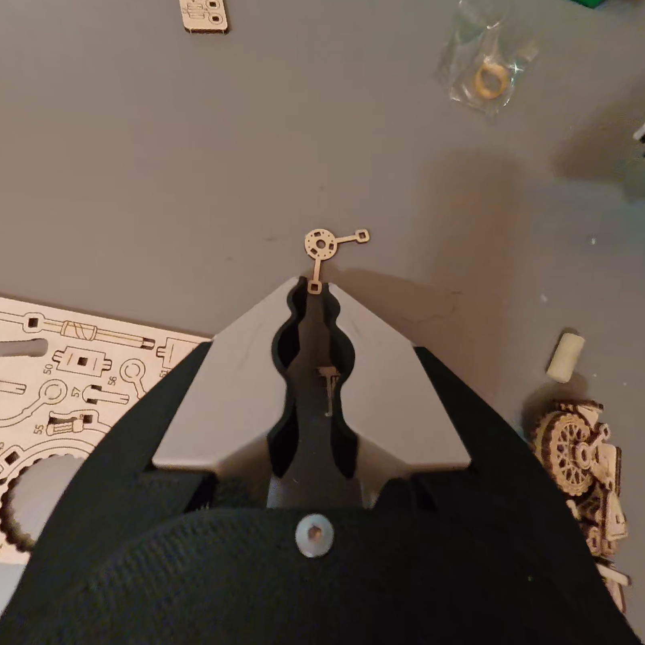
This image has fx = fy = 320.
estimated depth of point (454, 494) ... 6.1 cm
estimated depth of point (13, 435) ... 12.2 cm
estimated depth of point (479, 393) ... 16.2 cm
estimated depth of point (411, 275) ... 16.5 cm
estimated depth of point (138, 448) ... 6.7 cm
